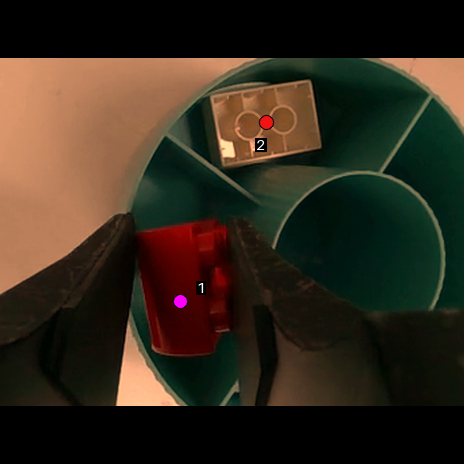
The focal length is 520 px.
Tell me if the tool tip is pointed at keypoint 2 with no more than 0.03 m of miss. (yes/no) No.
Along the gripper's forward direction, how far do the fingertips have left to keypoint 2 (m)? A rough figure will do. 0.08 m.
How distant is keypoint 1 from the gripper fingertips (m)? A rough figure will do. 0.02 m.
